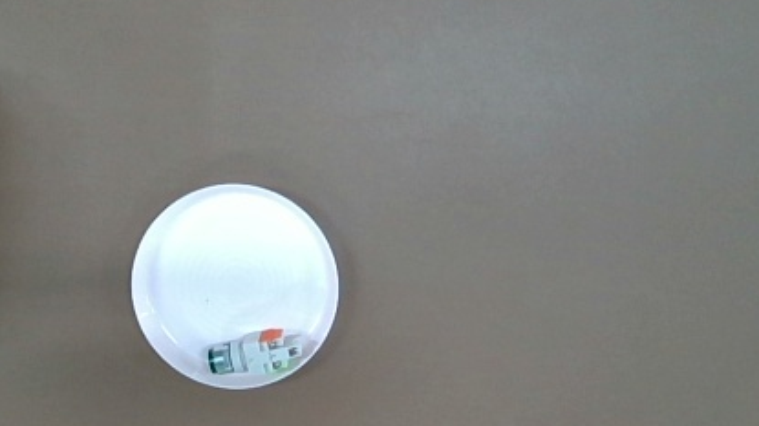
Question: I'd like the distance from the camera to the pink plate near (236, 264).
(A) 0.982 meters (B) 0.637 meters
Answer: B

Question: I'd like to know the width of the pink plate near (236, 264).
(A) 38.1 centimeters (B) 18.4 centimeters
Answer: B

